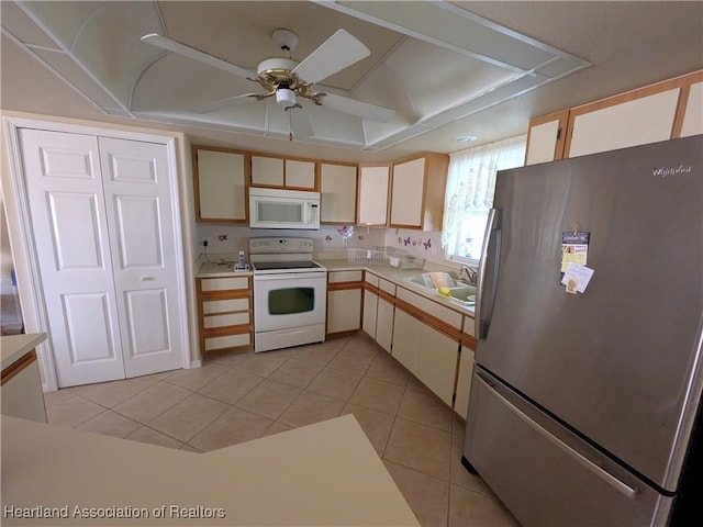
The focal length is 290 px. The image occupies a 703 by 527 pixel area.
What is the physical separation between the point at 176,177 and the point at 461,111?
2249 millimetres

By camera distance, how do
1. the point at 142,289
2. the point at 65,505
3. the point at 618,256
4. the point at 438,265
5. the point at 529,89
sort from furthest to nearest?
1. the point at 438,265
2. the point at 142,289
3. the point at 529,89
4. the point at 618,256
5. the point at 65,505

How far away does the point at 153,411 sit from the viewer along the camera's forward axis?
215 cm

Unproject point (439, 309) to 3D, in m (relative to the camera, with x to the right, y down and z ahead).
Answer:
(0.67, 0.34, 2.18)

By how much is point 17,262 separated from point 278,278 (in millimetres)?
1902

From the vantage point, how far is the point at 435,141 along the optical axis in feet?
7.91

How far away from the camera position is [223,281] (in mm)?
2793

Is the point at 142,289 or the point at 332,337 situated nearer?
the point at 142,289

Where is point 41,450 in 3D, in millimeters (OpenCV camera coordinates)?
(-700, 422, 650)

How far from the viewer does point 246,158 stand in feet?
9.57

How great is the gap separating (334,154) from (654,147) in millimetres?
2476

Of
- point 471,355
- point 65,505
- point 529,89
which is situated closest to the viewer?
point 65,505

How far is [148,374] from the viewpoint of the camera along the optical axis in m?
2.59

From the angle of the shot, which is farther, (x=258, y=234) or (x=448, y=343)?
(x=258, y=234)

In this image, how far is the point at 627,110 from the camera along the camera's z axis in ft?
4.44

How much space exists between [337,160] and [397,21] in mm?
2320

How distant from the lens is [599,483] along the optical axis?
1054 mm

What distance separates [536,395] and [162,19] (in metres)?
2.52

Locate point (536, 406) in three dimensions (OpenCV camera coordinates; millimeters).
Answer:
(818, 634, 1273)

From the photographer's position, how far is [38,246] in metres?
2.14

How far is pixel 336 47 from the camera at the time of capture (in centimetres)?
101

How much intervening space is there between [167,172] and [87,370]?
177 centimetres

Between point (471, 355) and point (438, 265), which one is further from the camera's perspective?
point (438, 265)
